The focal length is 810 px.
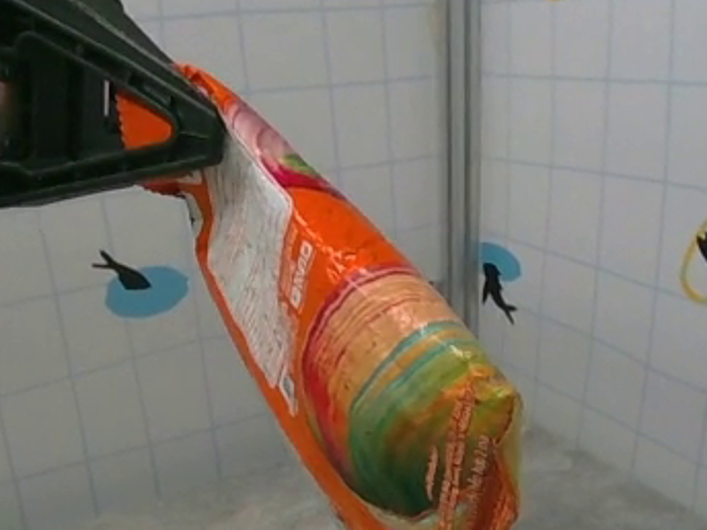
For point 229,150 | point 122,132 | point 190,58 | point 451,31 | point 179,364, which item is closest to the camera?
point 229,150

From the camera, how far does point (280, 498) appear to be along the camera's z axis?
0.767 m

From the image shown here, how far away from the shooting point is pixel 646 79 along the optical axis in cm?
72.1

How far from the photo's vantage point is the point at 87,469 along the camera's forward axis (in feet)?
2.638

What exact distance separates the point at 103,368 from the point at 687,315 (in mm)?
555

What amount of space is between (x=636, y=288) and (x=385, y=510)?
0.646m

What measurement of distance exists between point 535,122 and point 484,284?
210mm

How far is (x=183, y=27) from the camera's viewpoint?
75.9 cm

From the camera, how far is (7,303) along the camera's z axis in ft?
2.391

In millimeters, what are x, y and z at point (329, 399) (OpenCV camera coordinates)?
(-5, 30, 175)

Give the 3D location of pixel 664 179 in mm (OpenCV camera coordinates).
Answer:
(274, -74, 720)

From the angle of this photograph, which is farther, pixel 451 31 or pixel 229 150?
pixel 451 31

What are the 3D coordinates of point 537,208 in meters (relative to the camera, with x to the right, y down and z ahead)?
(0.195, -0.059, 0.866)

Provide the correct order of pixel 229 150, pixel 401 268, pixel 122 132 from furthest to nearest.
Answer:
pixel 122 132 > pixel 229 150 > pixel 401 268

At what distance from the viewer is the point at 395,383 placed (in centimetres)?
15.3

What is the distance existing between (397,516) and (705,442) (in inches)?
25.29

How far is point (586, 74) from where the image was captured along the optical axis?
2.551 feet

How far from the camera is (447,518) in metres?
0.155

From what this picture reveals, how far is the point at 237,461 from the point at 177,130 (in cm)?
72.1

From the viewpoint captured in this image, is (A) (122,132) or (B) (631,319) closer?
(A) (122,132)

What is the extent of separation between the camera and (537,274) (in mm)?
883

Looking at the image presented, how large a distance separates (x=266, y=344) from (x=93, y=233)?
591 millimetres

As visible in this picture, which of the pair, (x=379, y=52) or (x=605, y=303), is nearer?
(x=605, y=303)
